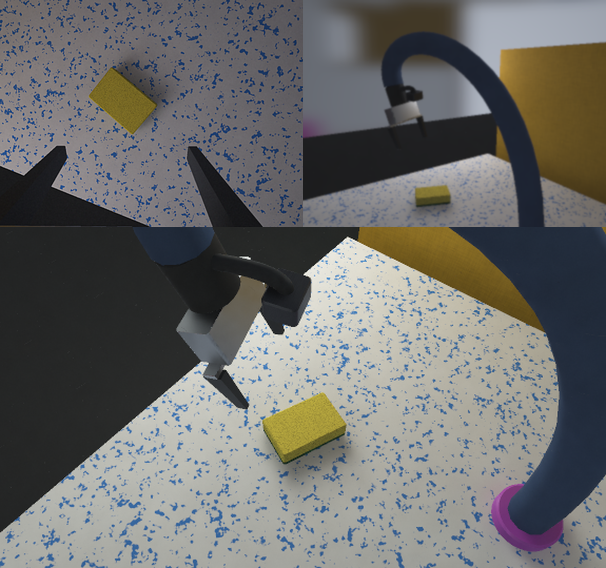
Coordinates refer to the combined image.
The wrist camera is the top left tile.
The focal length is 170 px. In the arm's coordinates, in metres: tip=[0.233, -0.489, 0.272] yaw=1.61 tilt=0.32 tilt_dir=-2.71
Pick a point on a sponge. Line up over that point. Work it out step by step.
Sponge: at (122, 100)
Where the gripper would land: (145, 121)
Gap right in the picture: about -0.040 m
Gap up in the picture: about 0.042 m
Picture right, in the arm's axes = (cos(yaw), sin(yaw)) = (cos(1.61), sin(1.61)) = (-0.039, 0.999)
Picture up, in the arm's axes = (-sin(yaw), cos(yaw)) = (-0.999, -0.039)
Move = gap right * picture right + gap up * picture up = -0.040 * (-0.039, 0.999) + 0.042 * (-0.999, -0.039) = (-0.040, -0.042) m
Target = tip + move = (0.233, -0.489) + (-0.040, -0.042) = (0.193, -0.531) m
Distance to move = sqrt((-0.040)^2 + (-0.042)^2) = 0.058 m
Lined up before the move (within 0.02 m)? 0.058 >= 0.02, so no
